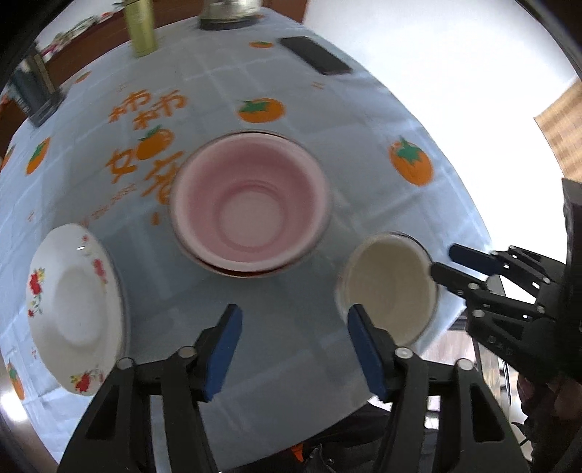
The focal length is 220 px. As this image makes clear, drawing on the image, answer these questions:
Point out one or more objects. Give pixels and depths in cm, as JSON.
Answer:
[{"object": "persimmon-print tablecloth", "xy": [291, 109], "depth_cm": 26.5}]

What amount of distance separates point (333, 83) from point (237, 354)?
0.412 meters

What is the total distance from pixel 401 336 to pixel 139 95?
0.493m

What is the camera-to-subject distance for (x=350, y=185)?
9.82 inches

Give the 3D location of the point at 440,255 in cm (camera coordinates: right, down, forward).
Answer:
(19.7, 0.6, 25.3)

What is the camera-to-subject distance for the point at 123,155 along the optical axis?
0.694 feet

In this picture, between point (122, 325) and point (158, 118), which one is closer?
point (122, 325)

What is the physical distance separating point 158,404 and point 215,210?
213 mm

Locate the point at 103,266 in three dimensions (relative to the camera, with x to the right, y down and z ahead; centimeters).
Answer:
(-17.2, 1.4, 14.8)

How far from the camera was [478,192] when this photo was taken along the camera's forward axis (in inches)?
12.09

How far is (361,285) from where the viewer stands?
22.5 centimetres

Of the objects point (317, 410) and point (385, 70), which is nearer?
point (317, 410)

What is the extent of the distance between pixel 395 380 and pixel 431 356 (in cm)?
140.5

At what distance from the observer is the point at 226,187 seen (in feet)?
0.642

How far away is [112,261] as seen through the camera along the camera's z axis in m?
0.157

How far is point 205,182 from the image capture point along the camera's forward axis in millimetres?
174

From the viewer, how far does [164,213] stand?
0.677 feet
